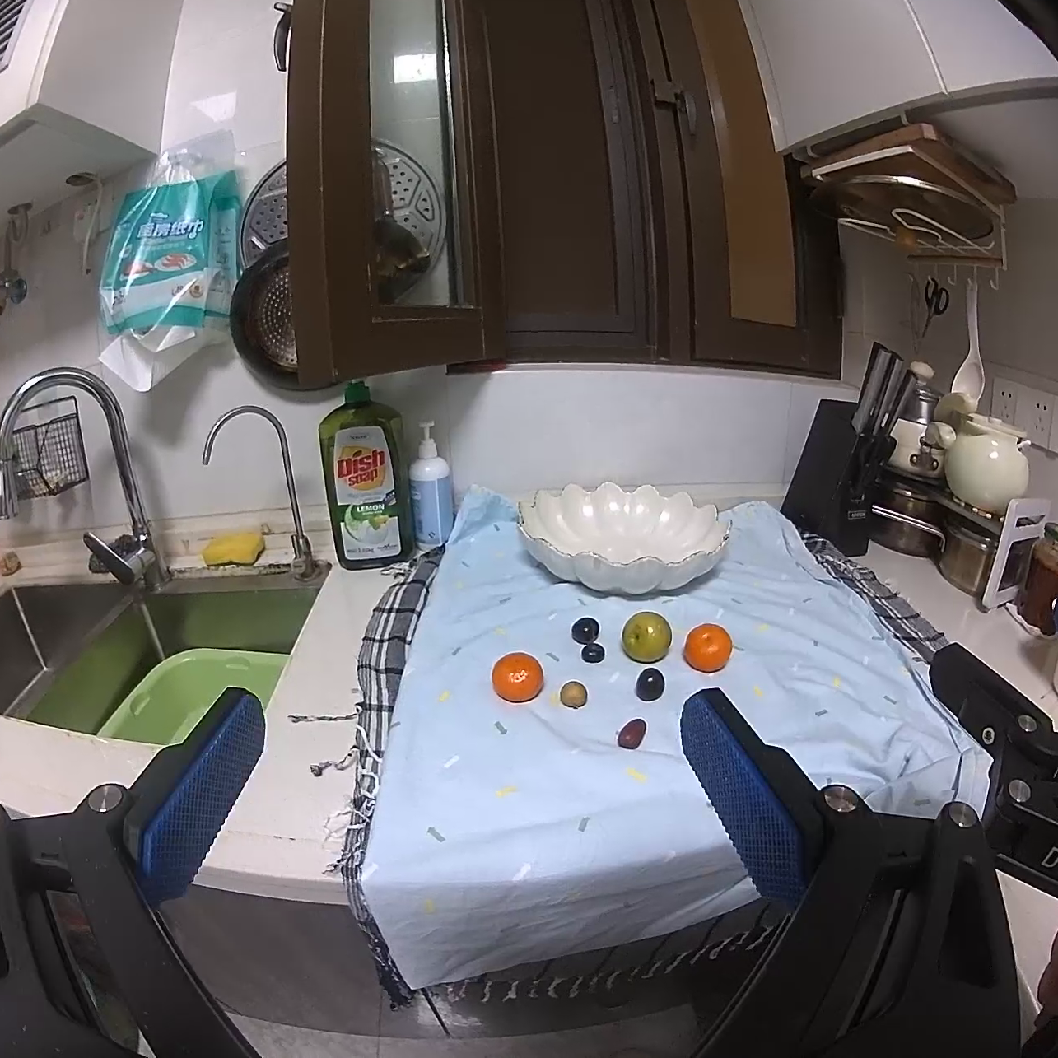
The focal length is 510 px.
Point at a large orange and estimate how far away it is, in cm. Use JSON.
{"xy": [517, 677], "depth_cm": 41.5}
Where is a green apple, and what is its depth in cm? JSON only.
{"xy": [645, 636], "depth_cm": 44.7}
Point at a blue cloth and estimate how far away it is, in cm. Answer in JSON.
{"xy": [521, 836], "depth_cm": 29.0}
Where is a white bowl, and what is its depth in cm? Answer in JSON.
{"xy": [608, 539], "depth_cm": 71.9}
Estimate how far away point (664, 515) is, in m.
0.71
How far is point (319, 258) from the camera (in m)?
0.41
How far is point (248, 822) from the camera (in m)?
0.30
